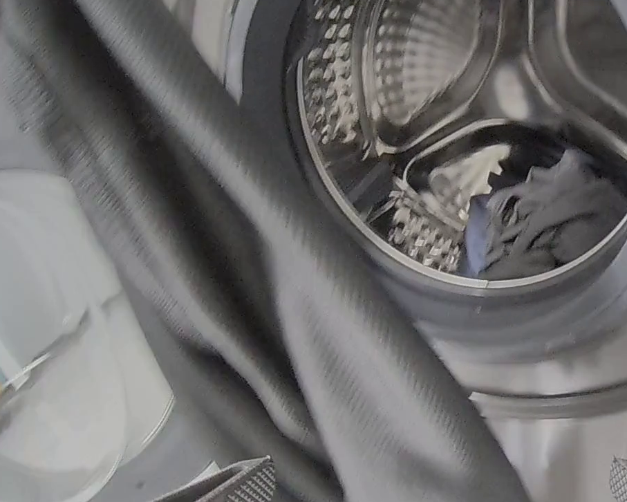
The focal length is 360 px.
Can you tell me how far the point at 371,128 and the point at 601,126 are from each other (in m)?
0.34

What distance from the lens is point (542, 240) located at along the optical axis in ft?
0.91

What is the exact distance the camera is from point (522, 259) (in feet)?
0.94

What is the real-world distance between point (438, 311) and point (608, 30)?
365mm

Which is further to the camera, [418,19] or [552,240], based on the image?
[418,19]

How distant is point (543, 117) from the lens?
0.37 metres

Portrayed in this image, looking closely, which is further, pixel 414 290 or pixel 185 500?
pixel 414 290

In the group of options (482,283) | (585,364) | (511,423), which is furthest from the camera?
(482,283)

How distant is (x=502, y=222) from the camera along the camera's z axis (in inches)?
13.88

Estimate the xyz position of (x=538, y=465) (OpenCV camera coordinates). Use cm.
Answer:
(20.1, 20.7, 25.8)

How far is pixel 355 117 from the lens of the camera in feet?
1.82

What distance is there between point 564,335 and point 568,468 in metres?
0.17

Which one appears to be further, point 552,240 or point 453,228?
point 453,228

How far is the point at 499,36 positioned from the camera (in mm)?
352

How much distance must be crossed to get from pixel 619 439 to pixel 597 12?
17.16 inches

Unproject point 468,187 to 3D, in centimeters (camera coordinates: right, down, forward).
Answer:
(22.6, -10.0, 50.2)

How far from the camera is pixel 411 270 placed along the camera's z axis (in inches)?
13.85

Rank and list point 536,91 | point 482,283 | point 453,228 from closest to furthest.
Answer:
point 482,283 → point 536,91 → point 453,228

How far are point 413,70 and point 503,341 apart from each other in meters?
0.41

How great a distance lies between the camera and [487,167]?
467mm

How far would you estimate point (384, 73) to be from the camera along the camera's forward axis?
50.5 cm

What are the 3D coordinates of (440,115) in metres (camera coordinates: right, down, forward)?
(0.169, -0.195, 0.472)

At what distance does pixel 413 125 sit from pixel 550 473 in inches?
19.33
